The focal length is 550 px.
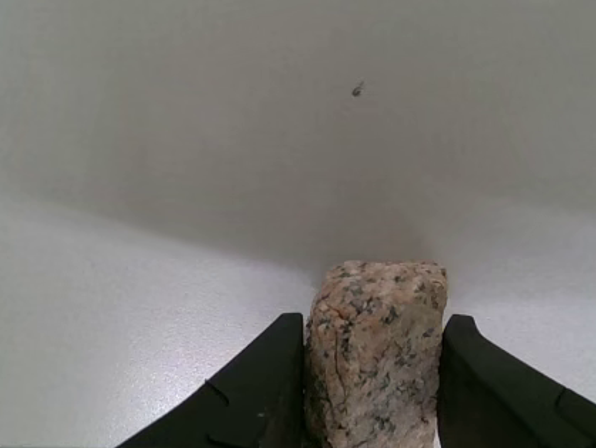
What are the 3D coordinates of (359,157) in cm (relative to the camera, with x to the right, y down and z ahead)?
(1.3, -1.4, 11.5)

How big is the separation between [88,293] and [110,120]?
0.127 feet

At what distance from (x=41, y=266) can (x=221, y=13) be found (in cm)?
6.8

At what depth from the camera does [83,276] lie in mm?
125

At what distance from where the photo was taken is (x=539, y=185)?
113 millimetres

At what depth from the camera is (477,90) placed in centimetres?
11.1

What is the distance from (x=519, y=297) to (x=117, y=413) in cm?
9.5

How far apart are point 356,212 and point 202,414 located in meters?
0.062

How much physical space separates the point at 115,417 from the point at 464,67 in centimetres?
11.0

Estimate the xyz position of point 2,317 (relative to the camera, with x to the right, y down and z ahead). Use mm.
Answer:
(-68, 22, 128)

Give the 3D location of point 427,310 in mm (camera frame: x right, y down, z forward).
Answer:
(23, 15, 96)

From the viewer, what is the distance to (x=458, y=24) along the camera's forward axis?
109 mm

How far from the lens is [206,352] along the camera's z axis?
126 millimetres

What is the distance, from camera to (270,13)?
0.366ft

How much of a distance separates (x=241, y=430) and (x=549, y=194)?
0.272 feet

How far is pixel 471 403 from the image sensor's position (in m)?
0.079

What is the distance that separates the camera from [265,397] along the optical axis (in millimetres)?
71

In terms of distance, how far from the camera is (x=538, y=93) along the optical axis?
11.0cm
